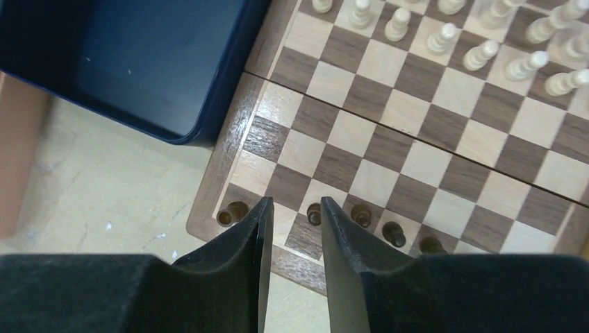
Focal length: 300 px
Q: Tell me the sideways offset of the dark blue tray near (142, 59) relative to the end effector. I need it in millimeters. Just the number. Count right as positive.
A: -145
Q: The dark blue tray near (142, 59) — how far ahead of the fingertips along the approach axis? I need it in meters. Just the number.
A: 0.173
